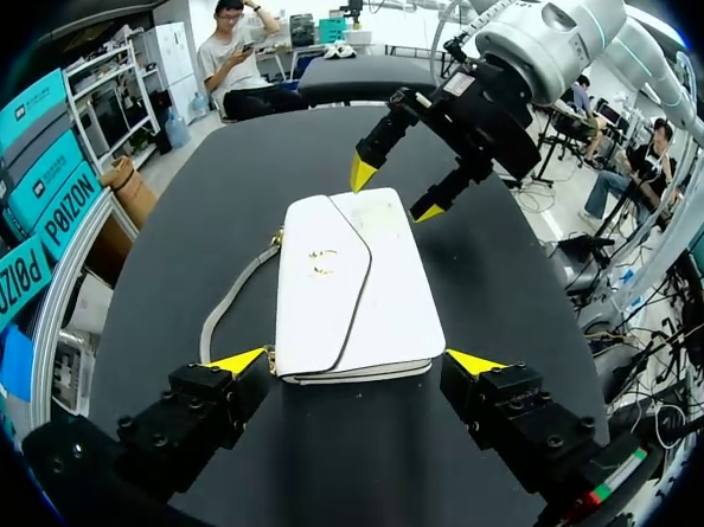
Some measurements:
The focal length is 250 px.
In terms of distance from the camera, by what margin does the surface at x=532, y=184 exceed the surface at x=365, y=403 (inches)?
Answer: 58.5 inches
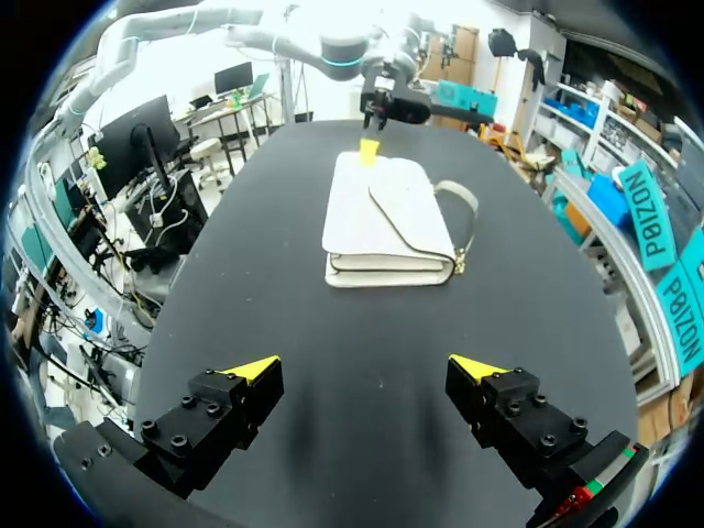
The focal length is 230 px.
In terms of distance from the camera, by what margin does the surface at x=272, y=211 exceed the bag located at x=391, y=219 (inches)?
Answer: 3.7 inches
